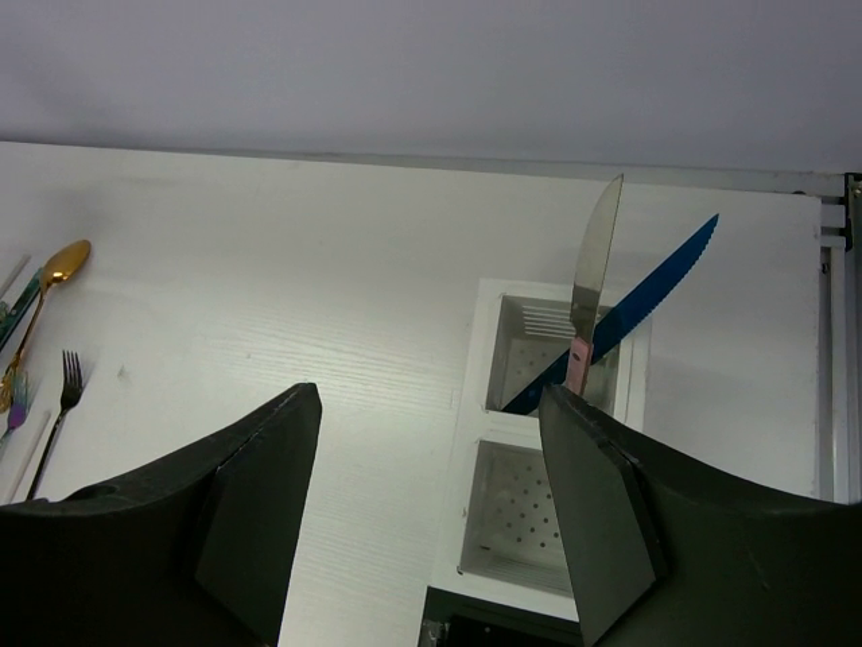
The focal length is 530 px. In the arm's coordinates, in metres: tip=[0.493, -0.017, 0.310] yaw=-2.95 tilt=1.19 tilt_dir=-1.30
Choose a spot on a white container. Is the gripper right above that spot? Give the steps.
White container: at (499, 519)
Where the gripper would land: (490, 453)
Error right in the image ≈ -0.003 m
Error up in the image ≈ -0.041 m
Image right, in the arm's axes = (cos(yaw), sin(yaw)) = (cos(-2.95), sin(-2.95)) = (-0.982, -0.190)
Image up, in the arm's axes = (-sin(yaw), cos(yaw)) = (0.190, -0.982)
Move = error right × image right + error up × image up = -0.003 × (-0.982, -0.190) + (-0.041) × (0.190, -0.982) = (-0.005, 0.041) m
Target = tip + move = (0.493, -0.017) + (-0.005, 0.041) = (0.488, 0.024) m
Length of the move = √((-0.005)² + 0.041²) = 0.041 m
Lined up (within 0.02 m)? 0.041 ≥ 0.02, so no
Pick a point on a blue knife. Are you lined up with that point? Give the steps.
Blue knife: at (636, 306)
Where the gripper would land: (490, 453)
Error right in the image ≈ 0.089 m
Error up in the image ≈ 0.075 m
Image right, in the arm's axes = (cos(yaw), sin(yaw)) = (cos(-2.95), sin(-2.95)) = (-0.982, -0.190)
Image up, in the arm's axes = (-sin(yaw), cos(yaw)) = (0.190, -0.982)
Move = error right × image right + error up × image up = 0.089 × (-0.982, -0.190) + 0.075 × (0.190, -0.982) = (-0.073, -0.091) m
Target = tip + move = (0.493, -0.017) + (-0.073, -0.091) = (0.420, -0.108) m
Length of the move = √((-0.073)² + (-0.091)²) = 0.117 m
Lined up (within 0.02 m)? 0.117 ≥ 0.02, so no
